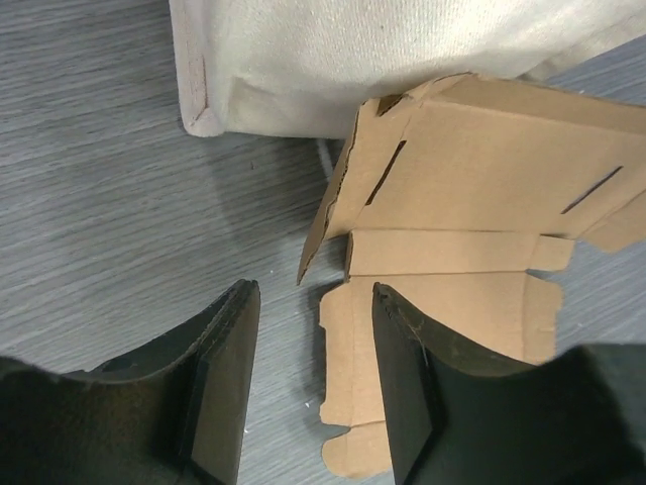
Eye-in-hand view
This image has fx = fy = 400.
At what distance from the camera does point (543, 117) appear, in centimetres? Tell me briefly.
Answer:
Point (543, 117) is at a depth of 16.0 cm.
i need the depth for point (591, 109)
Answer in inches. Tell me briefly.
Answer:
Point (591, 109) has a depth from the camera of 6.4 in.
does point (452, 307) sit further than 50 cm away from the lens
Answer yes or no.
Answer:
no
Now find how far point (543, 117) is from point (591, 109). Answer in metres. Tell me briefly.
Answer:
Point (543, 117) lies at a distance from point (591, 109) of about 0.022 m.
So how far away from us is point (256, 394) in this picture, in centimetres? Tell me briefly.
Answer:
Looking through the camera, point (256, 394) is about 20.3 cm away.
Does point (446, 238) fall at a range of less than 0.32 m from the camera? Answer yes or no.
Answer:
yes
